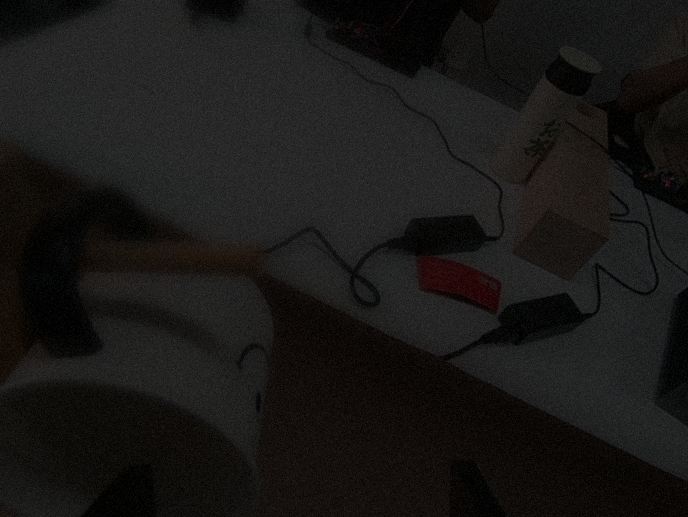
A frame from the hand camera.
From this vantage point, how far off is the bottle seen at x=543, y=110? Approximately 786 mm.
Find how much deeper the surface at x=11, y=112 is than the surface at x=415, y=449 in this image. Approximately 151 mm.
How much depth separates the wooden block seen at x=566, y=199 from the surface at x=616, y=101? Approximately 585 mm.
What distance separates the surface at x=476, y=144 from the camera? Approximately 919 mm.
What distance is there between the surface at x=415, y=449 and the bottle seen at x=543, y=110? Approximately 565 mm.
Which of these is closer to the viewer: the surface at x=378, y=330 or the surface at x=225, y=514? The surface at x=225, y=514.
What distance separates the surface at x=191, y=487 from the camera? Approximately 186 mm.
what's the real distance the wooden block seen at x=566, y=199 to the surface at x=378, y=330 Approximately 348 mm.
